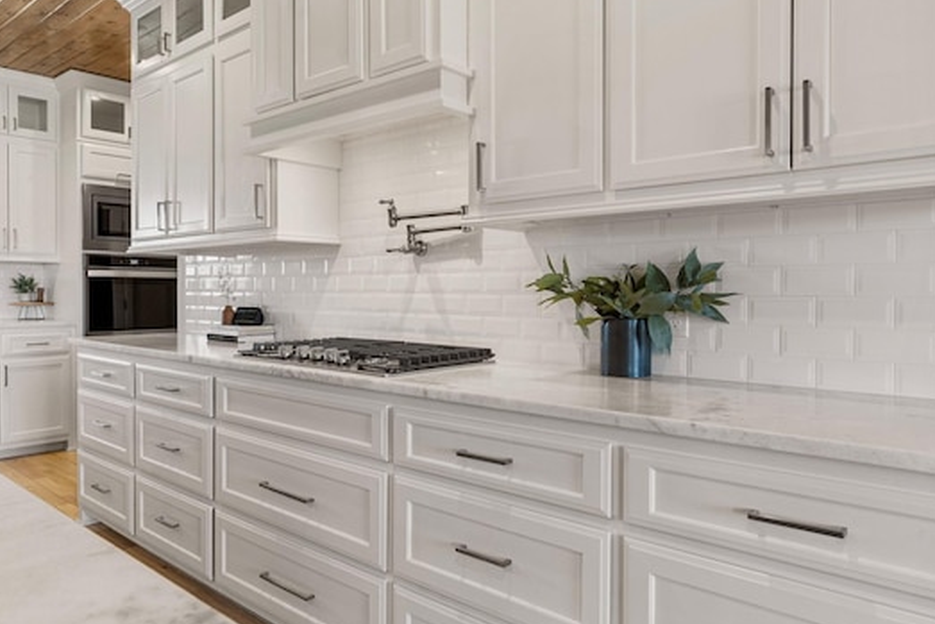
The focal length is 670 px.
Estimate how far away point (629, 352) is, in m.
1.913
